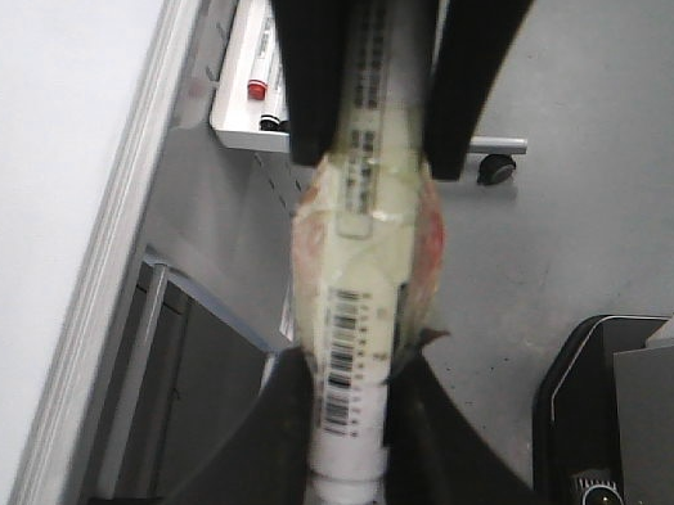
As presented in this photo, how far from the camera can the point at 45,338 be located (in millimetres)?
258

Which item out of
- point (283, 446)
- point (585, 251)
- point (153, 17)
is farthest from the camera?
point (585, 251)

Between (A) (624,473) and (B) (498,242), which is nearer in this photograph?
(A) (624,473)

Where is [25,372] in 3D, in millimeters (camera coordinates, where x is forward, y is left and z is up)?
(251, 119, -45)

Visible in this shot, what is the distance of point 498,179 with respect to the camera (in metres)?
1.15

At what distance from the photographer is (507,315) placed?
1064 mm

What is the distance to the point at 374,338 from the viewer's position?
97mm

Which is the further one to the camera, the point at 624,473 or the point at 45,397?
the point at 624,473

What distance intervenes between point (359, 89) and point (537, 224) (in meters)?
1.08

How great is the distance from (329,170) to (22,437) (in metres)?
0.21

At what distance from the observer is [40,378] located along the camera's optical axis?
0.26 meters

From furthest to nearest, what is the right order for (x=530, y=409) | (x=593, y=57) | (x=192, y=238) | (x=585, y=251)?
(x=593, y=57) > (x=585, y=251) > (x=530, y=409) > (x=192, y=238)

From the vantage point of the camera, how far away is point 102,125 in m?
0.29

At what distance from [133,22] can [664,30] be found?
121.8 cm

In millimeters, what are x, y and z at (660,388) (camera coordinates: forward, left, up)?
(708, -358, -150)

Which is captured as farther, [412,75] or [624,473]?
[624,473]

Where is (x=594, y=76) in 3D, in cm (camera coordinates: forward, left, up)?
(120.4, -49.8, 34.0)

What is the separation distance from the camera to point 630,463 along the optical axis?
759 millimetres

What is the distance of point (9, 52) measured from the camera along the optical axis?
0.852ft

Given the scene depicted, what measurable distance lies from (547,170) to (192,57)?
0.94m

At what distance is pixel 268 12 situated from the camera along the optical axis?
0.51m

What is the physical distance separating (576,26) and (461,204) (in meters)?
0.46

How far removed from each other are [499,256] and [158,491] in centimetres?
78.9
